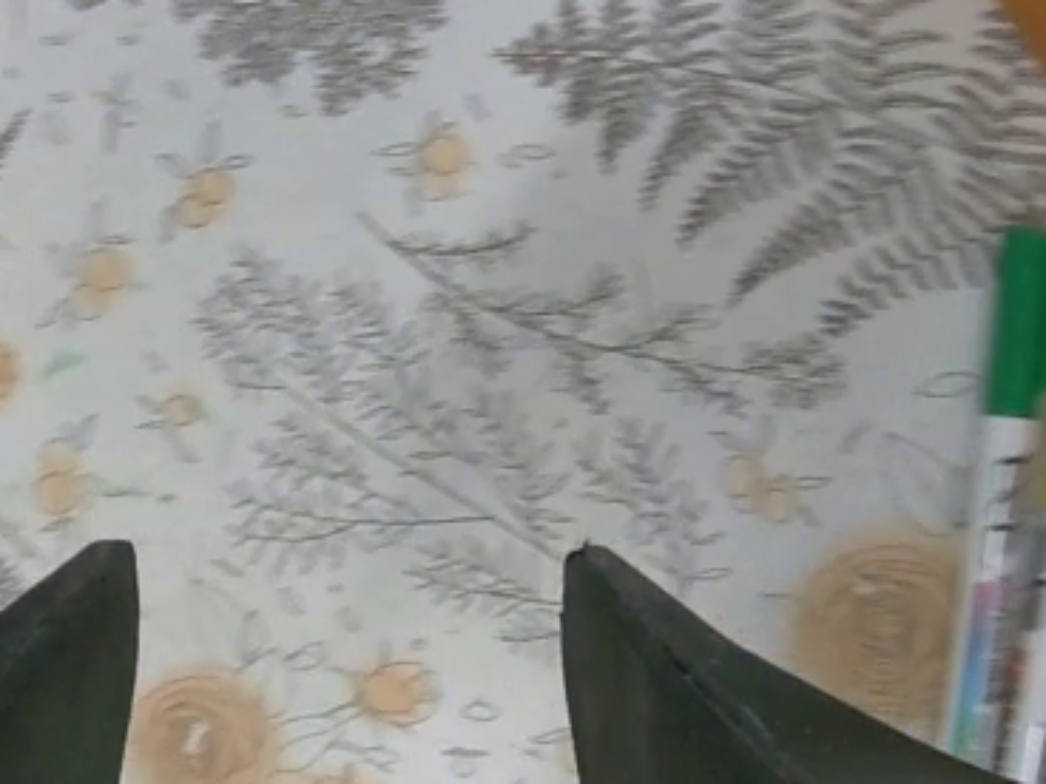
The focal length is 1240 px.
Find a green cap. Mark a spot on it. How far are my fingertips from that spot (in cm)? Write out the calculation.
Where the fingertips would meet: at (347, 564), depth ~ 14.9 cm
Green cap: at (1033, 257), depth ~ 26.5 cm
Forward = object depth - fingertip depth = 26.5 - 14.9 = 11.6 cm
Right of the fingertips ~ 14.7 cm
Down from the fingertips ~ -5.3 cm
Total distance = sqrt(forward**2 + right**2 + down**2) = sqrt(11.6**2 + 14.7**2 + (-5.3)**2) = 19.5 cm
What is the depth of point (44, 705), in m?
0.103
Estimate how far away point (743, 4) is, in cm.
28.8
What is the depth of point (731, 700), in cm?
9.4
